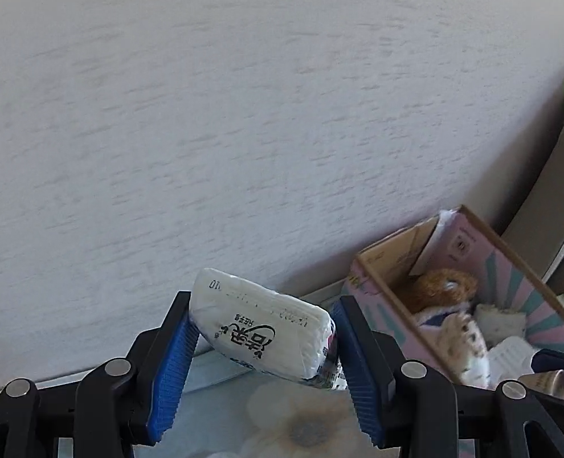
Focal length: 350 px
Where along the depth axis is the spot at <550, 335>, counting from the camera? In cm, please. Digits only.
26.7

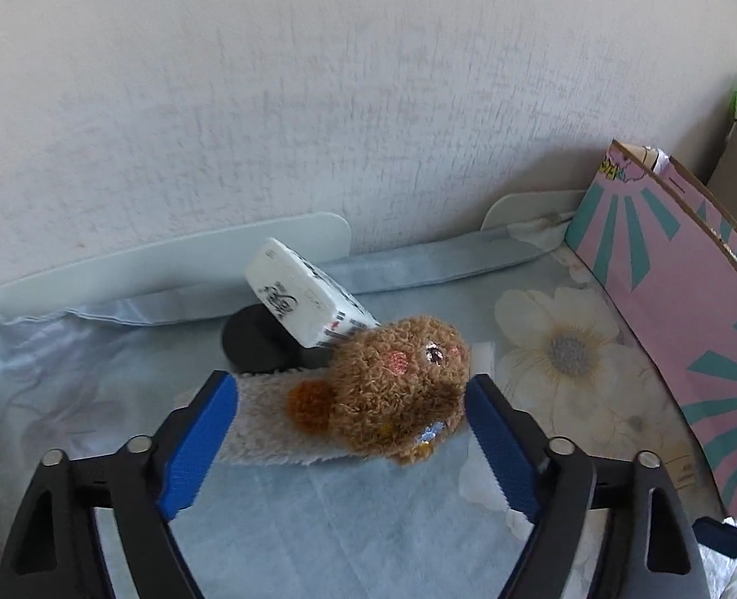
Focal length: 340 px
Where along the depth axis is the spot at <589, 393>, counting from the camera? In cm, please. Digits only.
17.4

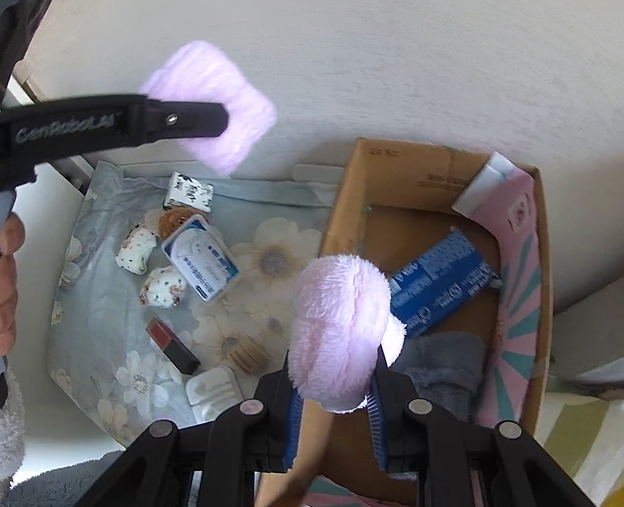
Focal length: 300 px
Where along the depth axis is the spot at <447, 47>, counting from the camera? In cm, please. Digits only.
15.4

